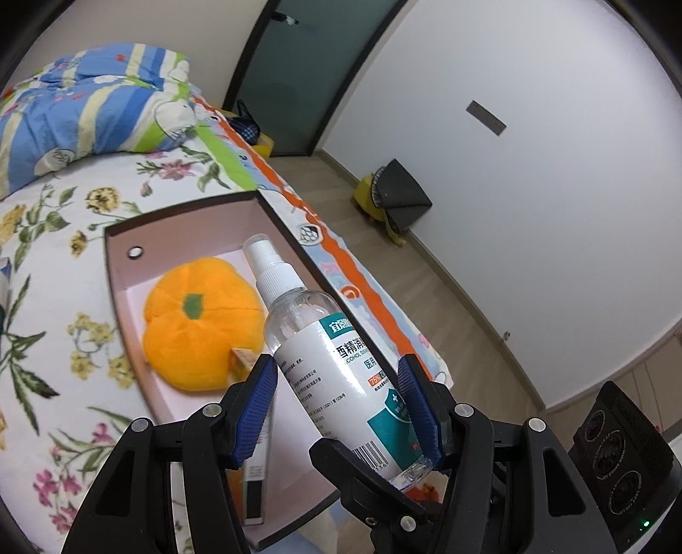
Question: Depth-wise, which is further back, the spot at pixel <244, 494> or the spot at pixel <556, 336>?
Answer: spot at pixel <556, 336>

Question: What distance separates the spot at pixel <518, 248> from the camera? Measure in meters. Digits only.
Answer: 1.297

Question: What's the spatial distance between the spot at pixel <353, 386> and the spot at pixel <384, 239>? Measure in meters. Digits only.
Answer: 1.603

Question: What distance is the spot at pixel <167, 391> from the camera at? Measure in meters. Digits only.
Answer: 0.232

